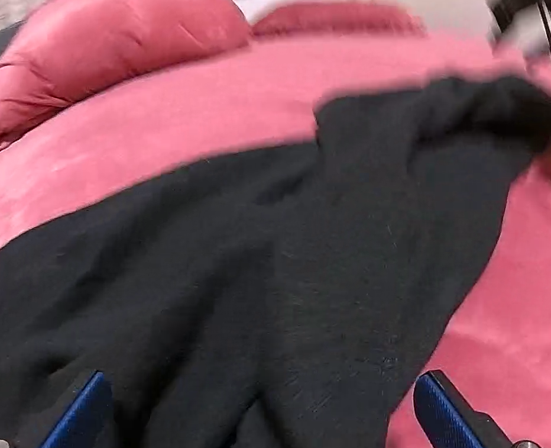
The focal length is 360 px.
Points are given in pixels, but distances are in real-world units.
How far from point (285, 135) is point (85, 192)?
0.243 metres

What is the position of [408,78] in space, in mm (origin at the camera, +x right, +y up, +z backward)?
(234, 260, -574)

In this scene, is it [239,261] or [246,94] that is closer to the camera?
[239,261]

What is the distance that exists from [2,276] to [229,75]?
0.618 meters

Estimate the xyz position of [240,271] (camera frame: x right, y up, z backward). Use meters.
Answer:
(-0.019, -0.026, -0.201)

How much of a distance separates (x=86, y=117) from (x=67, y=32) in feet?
1.240

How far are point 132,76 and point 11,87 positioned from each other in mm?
351

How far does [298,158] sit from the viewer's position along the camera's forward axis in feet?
1.035

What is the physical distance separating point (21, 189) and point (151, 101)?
0.999 feet

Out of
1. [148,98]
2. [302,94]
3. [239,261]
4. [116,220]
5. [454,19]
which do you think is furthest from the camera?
[454,19]

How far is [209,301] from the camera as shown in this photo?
18.5 cm

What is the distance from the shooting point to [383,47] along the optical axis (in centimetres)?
83.6

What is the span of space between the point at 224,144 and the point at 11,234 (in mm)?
277

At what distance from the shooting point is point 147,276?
0.214 metres

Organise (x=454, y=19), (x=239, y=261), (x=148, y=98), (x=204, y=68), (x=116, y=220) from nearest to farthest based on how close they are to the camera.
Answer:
(x=239, y=261) < (x=116, y=220) < (x=148, y=98) < (x=204, y=68) < (x=454, y=19)

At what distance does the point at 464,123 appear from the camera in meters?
0.329

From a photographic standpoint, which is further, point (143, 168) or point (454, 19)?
point (454, 19)

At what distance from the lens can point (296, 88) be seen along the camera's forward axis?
0.568 m

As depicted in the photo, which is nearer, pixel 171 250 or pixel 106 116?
pixel 171 250

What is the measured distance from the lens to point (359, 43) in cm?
90.3

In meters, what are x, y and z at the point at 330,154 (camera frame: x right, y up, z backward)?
(0.048, 0.061, -0.310)

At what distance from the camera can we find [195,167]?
299mm

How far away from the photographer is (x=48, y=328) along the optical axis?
0.183m
